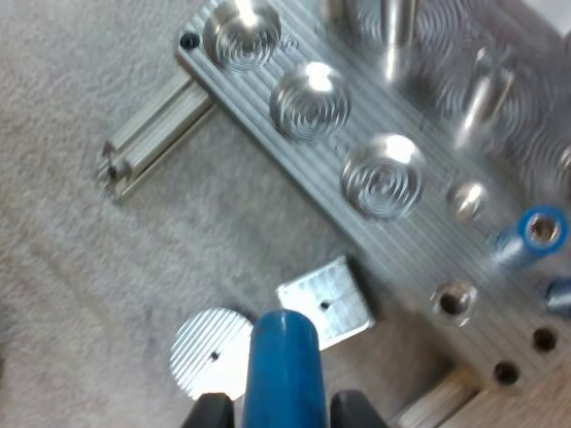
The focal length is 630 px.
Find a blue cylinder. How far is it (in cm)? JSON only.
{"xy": [540, 232], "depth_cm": 24.2}
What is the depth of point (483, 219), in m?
0.290
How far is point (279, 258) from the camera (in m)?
0.364
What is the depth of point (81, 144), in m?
0.395
